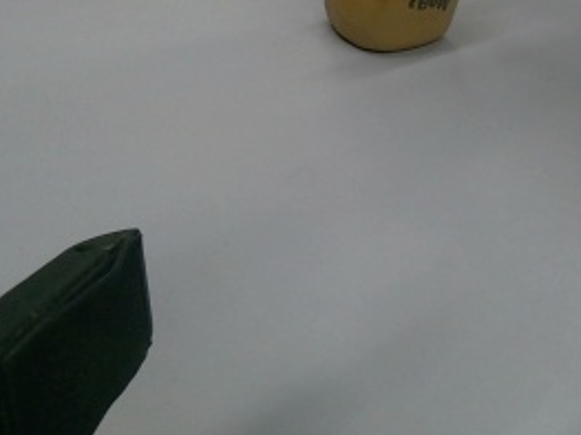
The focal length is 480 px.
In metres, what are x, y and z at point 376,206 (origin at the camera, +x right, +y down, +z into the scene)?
(0.036, -0.005, 0.200)

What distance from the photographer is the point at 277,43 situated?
0.977 feet

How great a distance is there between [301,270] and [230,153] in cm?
7.3

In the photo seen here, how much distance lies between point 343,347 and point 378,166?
0.094 metres

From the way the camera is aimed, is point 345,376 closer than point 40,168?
Yes

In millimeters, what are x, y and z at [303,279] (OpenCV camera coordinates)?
(5, 22, 172)

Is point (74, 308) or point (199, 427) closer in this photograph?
point (74, 308)

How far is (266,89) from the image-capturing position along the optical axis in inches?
10.21

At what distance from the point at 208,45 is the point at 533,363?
243 millimetres

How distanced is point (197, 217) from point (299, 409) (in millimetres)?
86

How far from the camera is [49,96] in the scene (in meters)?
0.246

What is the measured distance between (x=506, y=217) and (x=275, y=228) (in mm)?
99

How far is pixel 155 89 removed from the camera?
0.837 feet

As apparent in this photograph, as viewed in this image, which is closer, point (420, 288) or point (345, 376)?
point (345, 376)

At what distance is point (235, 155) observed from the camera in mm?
219

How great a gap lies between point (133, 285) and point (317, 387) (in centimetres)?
8.0

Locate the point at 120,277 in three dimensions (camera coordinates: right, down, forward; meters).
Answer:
(-0.027, 0.010, 0.079)

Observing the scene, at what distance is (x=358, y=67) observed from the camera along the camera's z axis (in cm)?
28.3

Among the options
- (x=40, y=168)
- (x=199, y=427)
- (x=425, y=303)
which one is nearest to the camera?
(x=199, y=427)

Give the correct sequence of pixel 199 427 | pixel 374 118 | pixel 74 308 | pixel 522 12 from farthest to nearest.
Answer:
pixel 522 12, pixel 374 118, pixel 199 427, pixel 74 308

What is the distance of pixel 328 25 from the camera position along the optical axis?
1.049 feet

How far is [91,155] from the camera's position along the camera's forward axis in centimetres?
21.6

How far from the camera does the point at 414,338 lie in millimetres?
156
